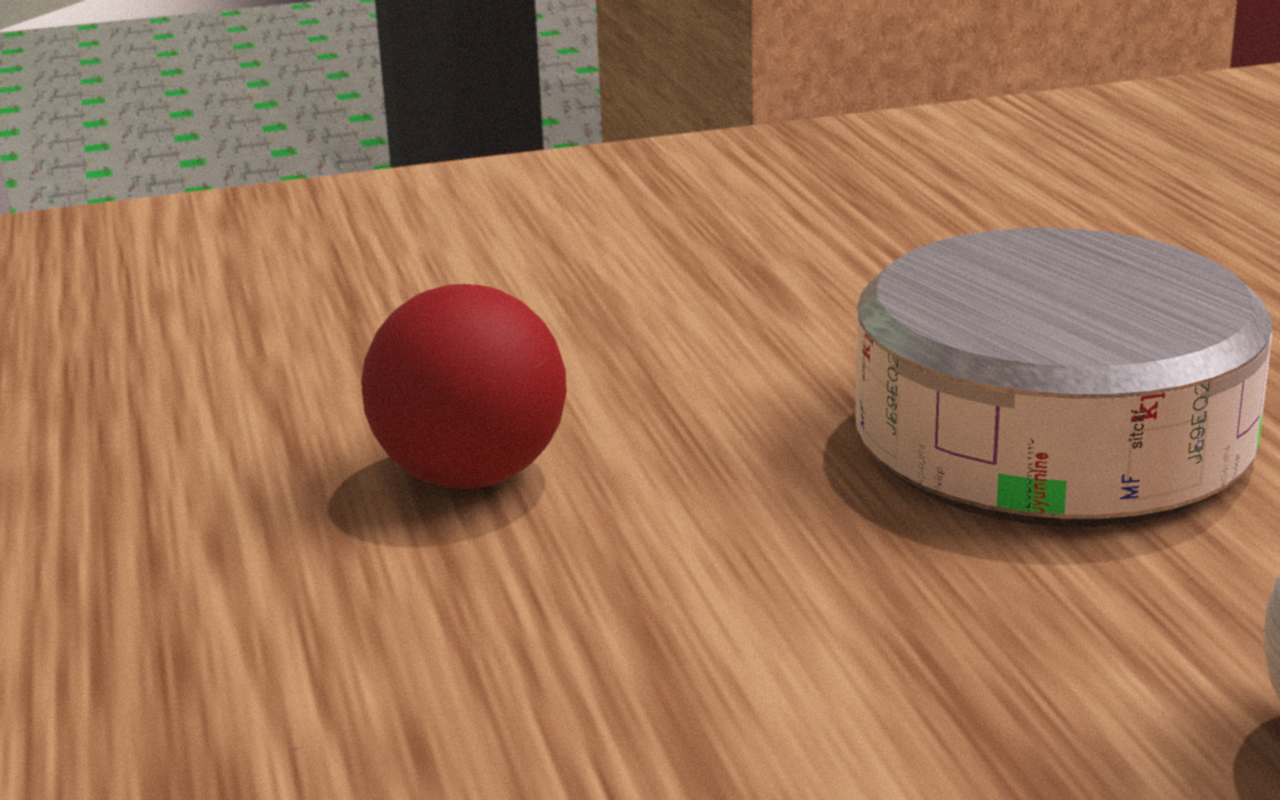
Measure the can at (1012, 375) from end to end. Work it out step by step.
True size ≈ 8.2 cm
Endpoints: (856, 371), (1265, 383)
Size in pixels = √((1265 − 856)² + (383 − 371)²) = 409 px
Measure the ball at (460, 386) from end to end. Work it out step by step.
True size ≈ 4.2 cm
Endpoints: (361, 386), (566, 386)
Size in pixels = 566 − 361 = 205 px
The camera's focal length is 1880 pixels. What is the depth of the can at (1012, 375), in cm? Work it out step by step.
Distance = focal length × true size / size in pixels = 1880 × 8.2 / 409 = 37.7 cm
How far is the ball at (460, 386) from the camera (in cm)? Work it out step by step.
Distance = focal length × true size / size in pixels = 1880 × 4.2 / 205 = 38.5 cm
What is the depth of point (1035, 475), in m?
0.366
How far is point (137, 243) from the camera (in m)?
0.542
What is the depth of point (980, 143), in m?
0.600
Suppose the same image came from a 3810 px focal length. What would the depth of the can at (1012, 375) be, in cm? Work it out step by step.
Distance = focal length × true size / size in pixels = 3810 × 8.2 / 409 = 76.4 cm
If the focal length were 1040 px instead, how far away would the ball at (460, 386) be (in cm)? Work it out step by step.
Distance = focal length × true size / size in pixels = 1040 × 4.2 / 205 = 21.3 cm
